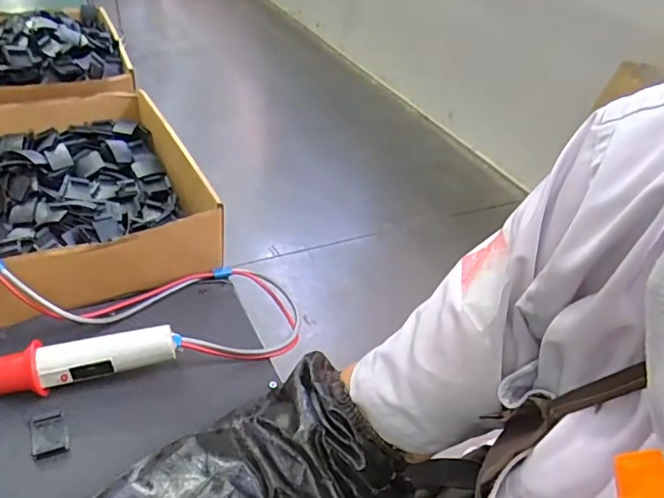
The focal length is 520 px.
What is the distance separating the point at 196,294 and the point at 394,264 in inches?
53.57

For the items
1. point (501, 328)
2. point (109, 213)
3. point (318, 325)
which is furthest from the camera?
point (318, 325)

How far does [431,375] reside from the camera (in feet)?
0.993

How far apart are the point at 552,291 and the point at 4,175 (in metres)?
0.569

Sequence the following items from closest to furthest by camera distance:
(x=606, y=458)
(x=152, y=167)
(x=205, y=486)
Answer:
(x=606, y=458)
(x=205, y=486)
(x=152, y=167)

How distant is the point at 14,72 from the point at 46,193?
243 mm

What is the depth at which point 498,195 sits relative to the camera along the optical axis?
85.69 inches

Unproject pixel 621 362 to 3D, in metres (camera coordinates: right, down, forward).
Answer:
(0.113, 0.046, 0.215)

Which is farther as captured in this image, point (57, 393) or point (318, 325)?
point (318, 325)

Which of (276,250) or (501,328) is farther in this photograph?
(276,250)

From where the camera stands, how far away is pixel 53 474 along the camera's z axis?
1.120 ft

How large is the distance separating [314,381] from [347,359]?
1.176 meters

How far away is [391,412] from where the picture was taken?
32.8cm

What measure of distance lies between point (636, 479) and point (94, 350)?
0.356m

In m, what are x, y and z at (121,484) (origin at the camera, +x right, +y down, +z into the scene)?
(-0.132, 0.147, 0.302)

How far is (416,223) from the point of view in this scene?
1935mm

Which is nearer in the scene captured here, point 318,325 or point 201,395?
point 201,395

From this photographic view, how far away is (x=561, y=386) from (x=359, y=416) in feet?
0.471

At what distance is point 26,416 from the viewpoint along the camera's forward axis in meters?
0.370

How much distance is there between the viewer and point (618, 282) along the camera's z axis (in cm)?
20.5

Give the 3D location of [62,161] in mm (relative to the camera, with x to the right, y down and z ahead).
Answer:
(-316, -99, 595)

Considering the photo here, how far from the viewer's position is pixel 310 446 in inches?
12.19

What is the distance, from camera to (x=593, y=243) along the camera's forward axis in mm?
217
